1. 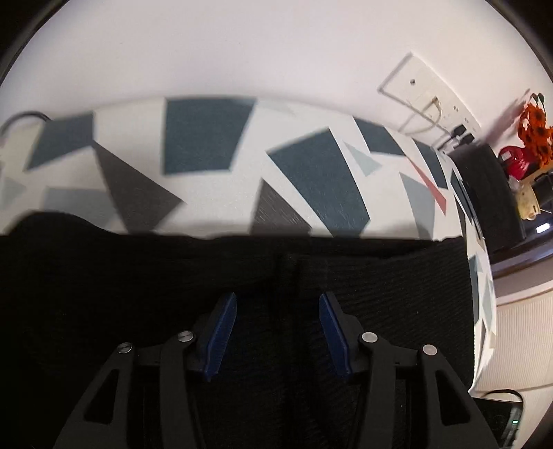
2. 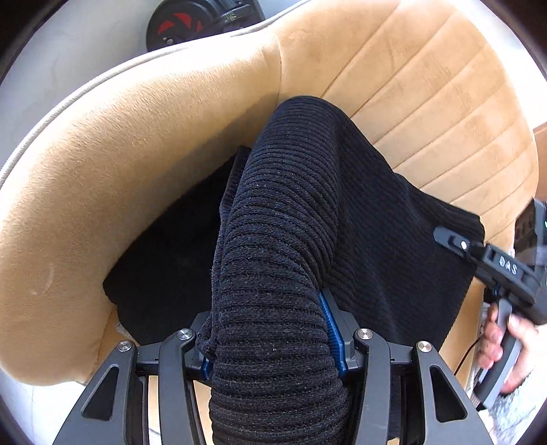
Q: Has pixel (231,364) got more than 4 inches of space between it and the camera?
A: No.
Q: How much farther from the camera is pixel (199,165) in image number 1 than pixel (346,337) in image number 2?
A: 4 inches.
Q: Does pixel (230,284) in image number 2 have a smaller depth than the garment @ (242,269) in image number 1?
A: Yes.
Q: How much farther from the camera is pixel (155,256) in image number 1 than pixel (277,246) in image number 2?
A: 2 inches.
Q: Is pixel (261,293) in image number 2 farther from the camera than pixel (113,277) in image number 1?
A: No.
